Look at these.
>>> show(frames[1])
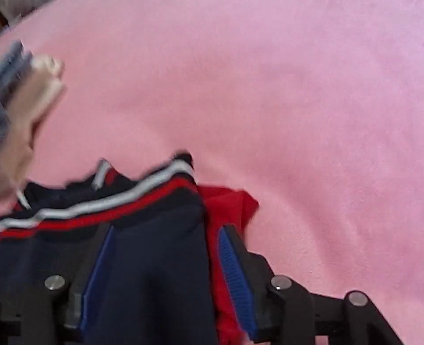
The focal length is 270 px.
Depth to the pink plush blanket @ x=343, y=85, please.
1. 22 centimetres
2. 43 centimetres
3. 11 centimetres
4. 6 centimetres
1
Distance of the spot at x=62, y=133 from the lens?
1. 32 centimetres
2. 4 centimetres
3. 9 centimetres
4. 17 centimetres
1
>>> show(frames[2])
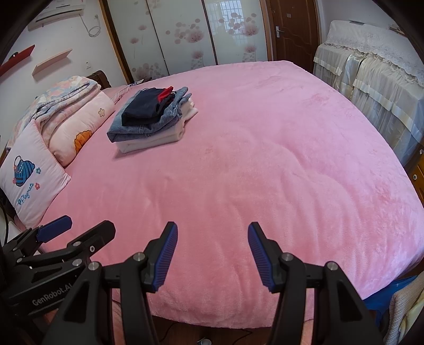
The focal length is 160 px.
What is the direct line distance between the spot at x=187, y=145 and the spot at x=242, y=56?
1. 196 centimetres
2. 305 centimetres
1
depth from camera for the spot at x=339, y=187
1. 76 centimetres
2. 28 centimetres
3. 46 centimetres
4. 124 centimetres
2
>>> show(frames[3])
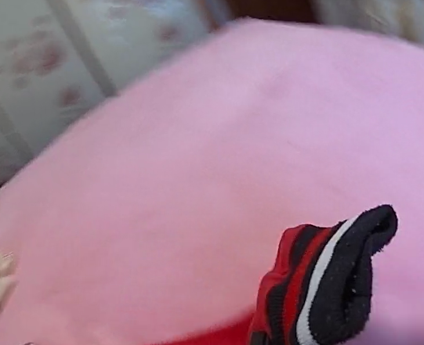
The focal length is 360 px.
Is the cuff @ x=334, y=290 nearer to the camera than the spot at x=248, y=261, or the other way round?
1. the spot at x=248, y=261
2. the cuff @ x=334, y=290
2
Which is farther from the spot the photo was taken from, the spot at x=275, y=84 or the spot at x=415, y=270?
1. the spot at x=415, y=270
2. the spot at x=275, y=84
2
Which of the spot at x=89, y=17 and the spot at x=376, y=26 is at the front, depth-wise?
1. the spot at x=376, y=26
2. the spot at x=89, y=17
1
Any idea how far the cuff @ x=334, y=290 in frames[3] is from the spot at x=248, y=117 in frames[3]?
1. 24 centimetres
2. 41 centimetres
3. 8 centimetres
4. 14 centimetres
2
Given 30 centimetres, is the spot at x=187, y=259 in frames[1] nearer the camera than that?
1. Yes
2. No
1
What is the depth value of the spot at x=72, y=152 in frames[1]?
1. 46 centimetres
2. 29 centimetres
2
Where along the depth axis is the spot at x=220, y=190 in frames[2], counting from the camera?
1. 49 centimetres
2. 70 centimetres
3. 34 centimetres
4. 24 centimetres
3
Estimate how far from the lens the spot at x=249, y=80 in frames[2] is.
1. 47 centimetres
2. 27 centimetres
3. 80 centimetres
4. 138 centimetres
3
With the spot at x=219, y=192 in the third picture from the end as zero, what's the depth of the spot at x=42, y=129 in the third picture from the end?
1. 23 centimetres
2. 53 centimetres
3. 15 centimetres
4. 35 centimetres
3
